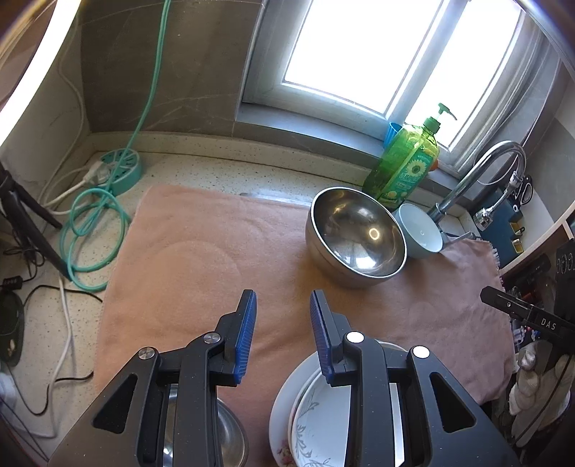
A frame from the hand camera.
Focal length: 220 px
depth of point column 114, row 171
A rough figure will do. Don't use digits.
twenty-eight centimetres
From where the camera sits, does point column 472, row 221 lie nearer than point column 234, row 79?
no
Give the depth of point column 361, row 326 relative to the camera. A rough figure will do. Don't use digits.
twenty-seven centimetres
Measure the straight-line distance from point column 287, row 100 to point column 114, row 171. A rough figure will do. Don't use digits.
forty centimetres
Straight-line distance, point column 472, row 221 to point column 335, row 289? A rough figure will do. Don't use digits.
sixty-six centimetres
